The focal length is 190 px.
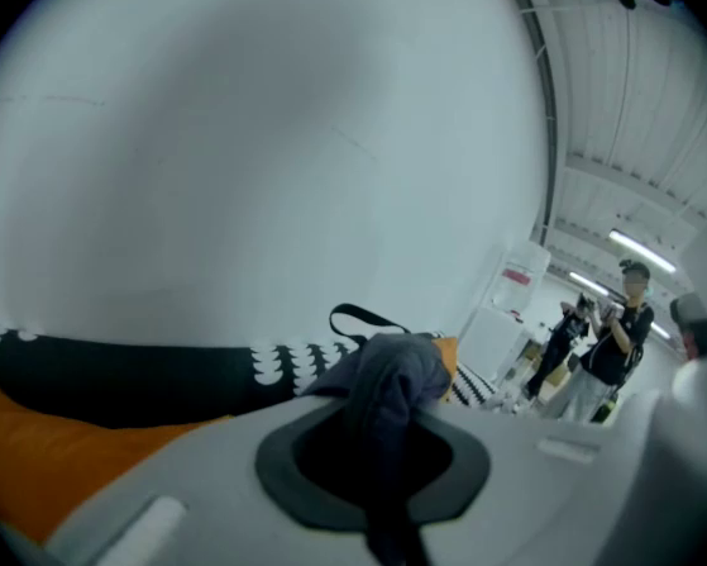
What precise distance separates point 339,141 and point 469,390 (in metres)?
0.979

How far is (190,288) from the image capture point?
0.229m

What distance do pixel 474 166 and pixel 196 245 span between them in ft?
2.385

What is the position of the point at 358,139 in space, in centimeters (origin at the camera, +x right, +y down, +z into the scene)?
(0.8, -24.2, 28.3)

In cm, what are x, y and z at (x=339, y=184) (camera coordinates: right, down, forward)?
(-2.3, -16.6, 30.2)

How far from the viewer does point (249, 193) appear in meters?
0.230

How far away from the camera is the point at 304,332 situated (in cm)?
39.5

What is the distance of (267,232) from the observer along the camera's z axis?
269mm

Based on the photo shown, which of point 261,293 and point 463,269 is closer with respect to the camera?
point 261,293

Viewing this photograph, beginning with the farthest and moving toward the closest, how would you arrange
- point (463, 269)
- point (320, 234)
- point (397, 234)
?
1. point (463, 269)
2. point (397, 234)
3. point (320, 234)

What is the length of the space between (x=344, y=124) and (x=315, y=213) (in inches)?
5.98

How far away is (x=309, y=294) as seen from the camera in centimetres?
36.3

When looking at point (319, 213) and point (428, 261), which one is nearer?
point (319, 213)

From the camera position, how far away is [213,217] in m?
0.215

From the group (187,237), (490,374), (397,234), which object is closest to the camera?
(187,237)

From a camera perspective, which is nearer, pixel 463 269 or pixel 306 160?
pixel 306 160

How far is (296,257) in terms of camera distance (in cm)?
31.6

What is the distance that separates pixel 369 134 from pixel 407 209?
18.3cm

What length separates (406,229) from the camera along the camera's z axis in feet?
1.451

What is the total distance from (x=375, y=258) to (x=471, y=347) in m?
1.270

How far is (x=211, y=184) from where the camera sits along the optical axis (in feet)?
0.648

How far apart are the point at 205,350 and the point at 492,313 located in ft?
5.140

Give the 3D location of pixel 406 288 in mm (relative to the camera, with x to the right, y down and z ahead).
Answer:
(156, 14, 546)
